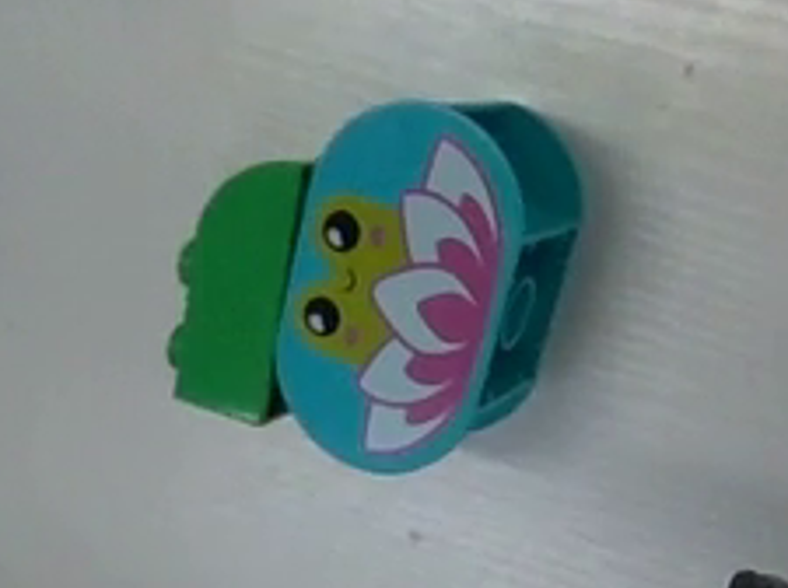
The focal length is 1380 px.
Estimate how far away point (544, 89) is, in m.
0.238
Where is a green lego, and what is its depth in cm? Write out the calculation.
Pixel: (236, 264)
Endpoints: (221, 415), (250, 168)
Apparent size = √((250 - 221)² + (415 - 168)²) = 249 px
Real size ≈ 4.4 cm
Depth = focal length · real size / apparent size = 1380 · 4.4 / 249 = 24.4 cm
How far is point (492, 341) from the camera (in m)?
0.220
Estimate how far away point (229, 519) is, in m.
0.290
